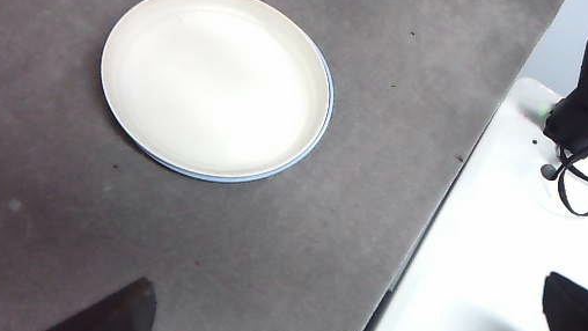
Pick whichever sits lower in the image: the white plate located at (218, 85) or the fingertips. the fingertips
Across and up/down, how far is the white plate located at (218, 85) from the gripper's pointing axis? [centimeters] left 13.1 cm and down 3.6 cm
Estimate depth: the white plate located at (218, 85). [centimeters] approximately 51.3 cm
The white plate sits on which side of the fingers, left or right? left
